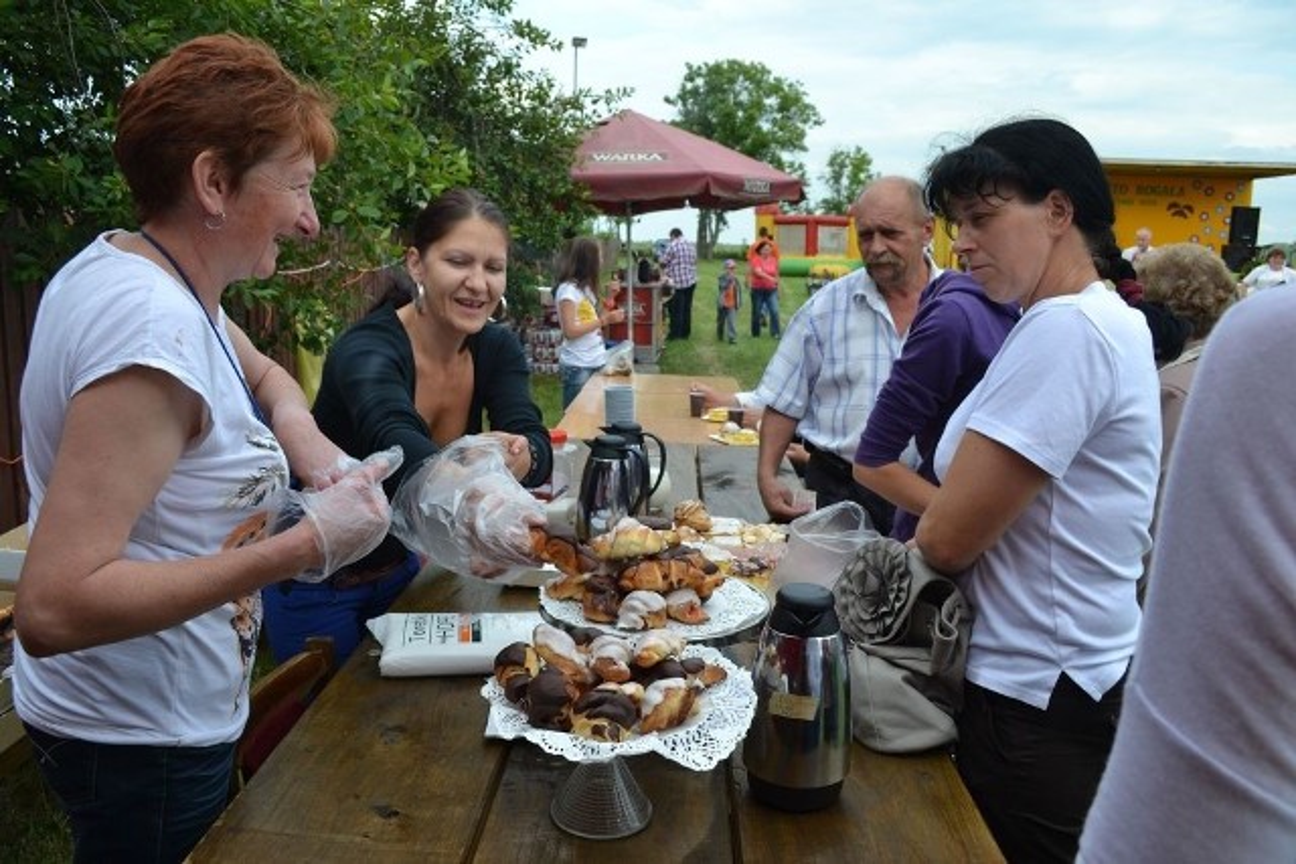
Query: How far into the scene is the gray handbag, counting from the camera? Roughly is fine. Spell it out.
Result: two hundred two centimetres
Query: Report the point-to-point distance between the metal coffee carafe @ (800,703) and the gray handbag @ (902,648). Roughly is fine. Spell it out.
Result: thirty-one centimetres
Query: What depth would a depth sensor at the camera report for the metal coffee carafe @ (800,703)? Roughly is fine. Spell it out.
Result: one hundred seventy-six centimetres
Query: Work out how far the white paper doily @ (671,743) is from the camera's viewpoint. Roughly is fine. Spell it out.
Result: one hundred sixty-seven centimetres
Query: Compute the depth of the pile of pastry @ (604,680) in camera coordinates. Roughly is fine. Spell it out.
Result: one hundred seventy-nine centimetres
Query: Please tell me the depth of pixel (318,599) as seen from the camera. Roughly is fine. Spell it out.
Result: two hundred fifty-seven centimetres
